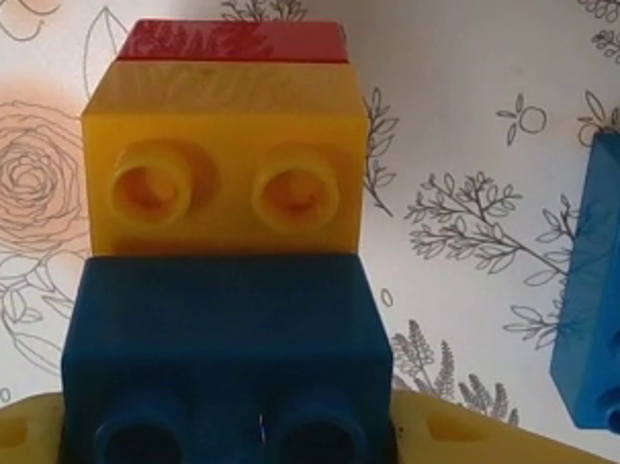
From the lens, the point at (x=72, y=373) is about 8 centimeters away.
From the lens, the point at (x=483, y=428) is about 9 centimeters away.
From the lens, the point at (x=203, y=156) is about 9 centimeters away.
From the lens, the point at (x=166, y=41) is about 11 centimeters away.
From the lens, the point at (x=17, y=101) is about 16 centimeters away.
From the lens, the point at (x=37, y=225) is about 18 centimeters away.
